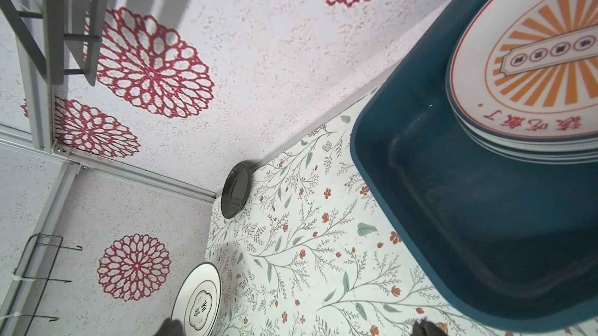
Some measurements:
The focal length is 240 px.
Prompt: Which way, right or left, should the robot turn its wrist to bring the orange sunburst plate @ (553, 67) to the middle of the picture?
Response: Right

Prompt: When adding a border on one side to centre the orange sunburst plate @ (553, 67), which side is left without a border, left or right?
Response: Left

